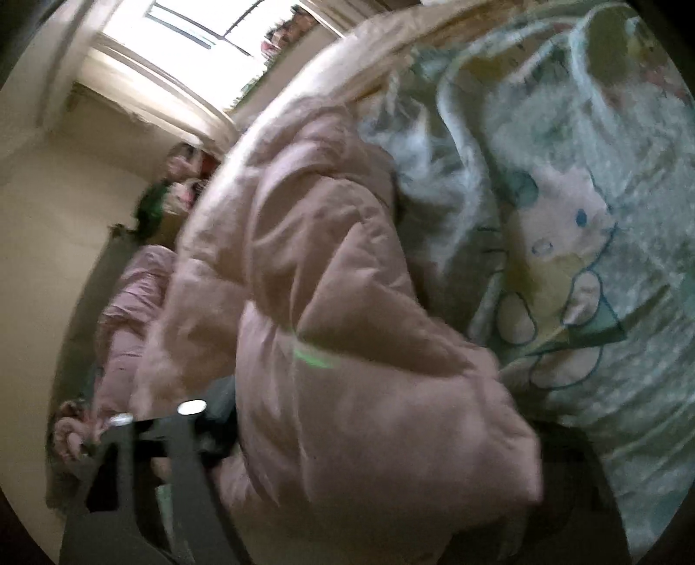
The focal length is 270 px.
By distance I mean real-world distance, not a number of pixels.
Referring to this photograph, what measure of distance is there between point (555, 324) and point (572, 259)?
2.8 cm

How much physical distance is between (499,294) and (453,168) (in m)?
0.08

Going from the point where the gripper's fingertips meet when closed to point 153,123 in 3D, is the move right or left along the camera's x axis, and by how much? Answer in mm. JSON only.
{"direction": "left", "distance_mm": 1763}

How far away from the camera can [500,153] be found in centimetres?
12.2

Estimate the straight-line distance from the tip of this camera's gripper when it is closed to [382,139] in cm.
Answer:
18.0

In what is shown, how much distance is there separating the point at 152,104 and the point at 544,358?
2789 millimetres

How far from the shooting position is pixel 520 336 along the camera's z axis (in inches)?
3.39

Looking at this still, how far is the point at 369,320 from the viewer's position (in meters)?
0.07

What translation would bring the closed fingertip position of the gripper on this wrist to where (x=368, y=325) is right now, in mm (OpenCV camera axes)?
(5, -26, -61)

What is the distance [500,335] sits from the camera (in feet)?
0.30

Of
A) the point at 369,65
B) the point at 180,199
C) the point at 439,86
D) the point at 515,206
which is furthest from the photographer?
the point at 180,199

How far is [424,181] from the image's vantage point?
0.494ft

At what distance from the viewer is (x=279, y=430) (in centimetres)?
7.0

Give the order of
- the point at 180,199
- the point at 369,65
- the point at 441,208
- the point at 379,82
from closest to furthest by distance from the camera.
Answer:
the point at 441,208
the point at 379,82
the point at 369,65
the point at 180,199

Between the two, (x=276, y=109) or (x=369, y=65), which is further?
(x=276, y=109)

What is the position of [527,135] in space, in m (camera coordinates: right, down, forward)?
(0.108, -0.089, 0.112)

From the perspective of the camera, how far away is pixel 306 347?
73 millimetres

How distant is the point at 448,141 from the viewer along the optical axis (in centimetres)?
14.4

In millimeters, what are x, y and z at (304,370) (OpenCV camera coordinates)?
(-11, 23, 69)

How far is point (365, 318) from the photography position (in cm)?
6.9

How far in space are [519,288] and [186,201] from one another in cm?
206.1

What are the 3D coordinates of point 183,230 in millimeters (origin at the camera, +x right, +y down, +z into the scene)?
(-1091, -370, 1529)

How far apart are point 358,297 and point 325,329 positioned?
0.040 feet

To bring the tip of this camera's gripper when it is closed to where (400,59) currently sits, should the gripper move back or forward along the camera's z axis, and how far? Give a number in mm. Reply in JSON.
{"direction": "forward", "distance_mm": 146}

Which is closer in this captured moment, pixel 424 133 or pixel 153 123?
pixel 424 133

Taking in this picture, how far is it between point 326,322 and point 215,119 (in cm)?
255.5

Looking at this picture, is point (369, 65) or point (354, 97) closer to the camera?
point (354, 97)
